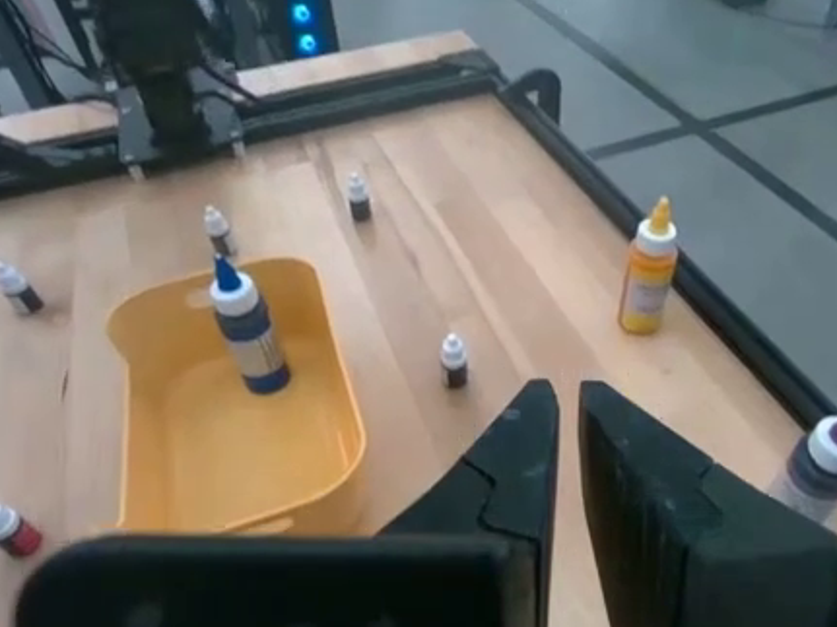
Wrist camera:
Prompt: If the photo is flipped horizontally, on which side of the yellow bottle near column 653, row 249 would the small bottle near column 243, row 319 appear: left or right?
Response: right

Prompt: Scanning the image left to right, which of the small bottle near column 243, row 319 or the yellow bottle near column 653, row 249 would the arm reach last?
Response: the yellow bottle

